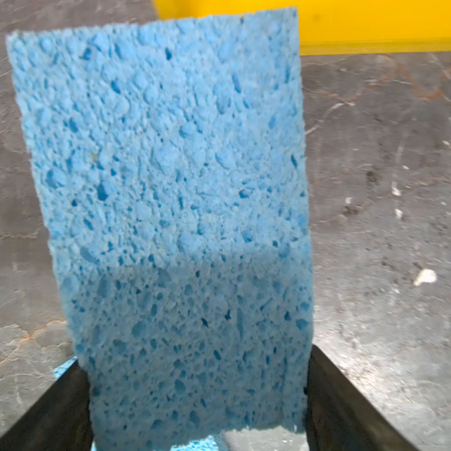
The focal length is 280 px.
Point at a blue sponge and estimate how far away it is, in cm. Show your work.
Location: (162, 110)
Edges: (50, 249), (308, 227)
Size in the image = √((308 - 50)² + (249 - 227)²) = 259 px
Physical size ≈ 7.3 cm
Depth = focal length · physical size / size in the image = 280 · 7.3 / 259 = 7.9 cm
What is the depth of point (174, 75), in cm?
7.3
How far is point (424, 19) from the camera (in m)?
0.161
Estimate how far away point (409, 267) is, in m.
0.166
